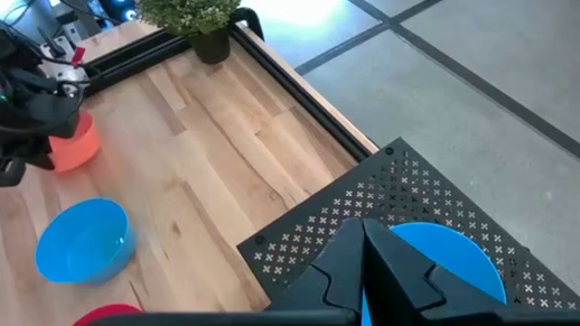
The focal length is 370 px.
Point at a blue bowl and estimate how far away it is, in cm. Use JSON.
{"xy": [85, 244], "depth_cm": 51.2}
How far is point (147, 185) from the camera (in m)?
0.568
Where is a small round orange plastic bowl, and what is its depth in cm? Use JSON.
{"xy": [75, 149], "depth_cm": 57.0}
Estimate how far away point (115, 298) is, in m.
0.472
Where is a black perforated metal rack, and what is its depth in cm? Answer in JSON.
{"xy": [394, 189], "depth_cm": 38.0}
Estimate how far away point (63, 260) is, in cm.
49.1
